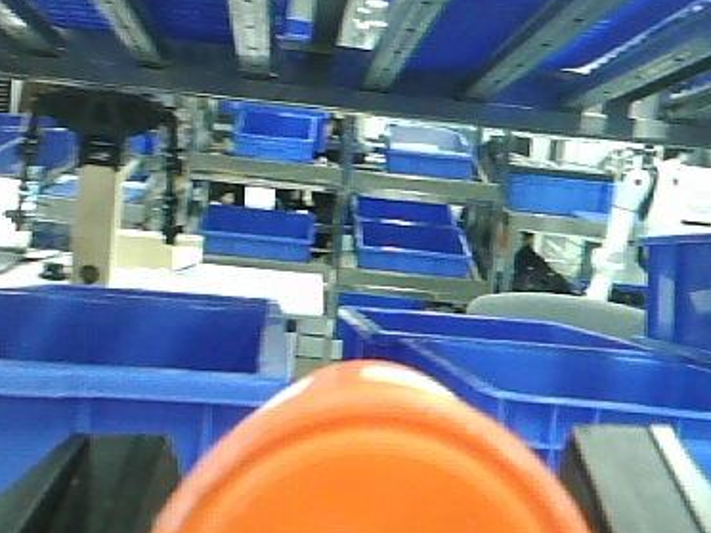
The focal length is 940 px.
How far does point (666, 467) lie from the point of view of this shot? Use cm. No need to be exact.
Close to 10 cm.

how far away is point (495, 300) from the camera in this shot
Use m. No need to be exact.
1.96 m or so.

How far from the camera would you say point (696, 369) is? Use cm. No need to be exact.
Point (696, 369) sits about 96 cm away.

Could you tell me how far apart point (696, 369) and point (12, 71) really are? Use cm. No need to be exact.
Best guess: 94 cm.

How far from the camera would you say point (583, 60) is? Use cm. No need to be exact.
It's roughly 121 cm from the lens.

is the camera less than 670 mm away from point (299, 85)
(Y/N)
N.

